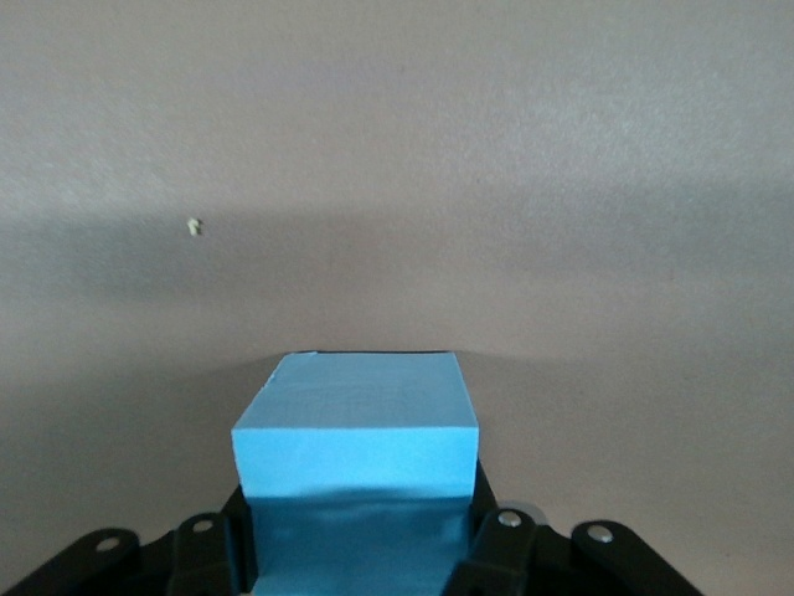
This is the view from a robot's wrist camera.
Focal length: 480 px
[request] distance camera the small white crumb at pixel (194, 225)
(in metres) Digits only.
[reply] 0.168
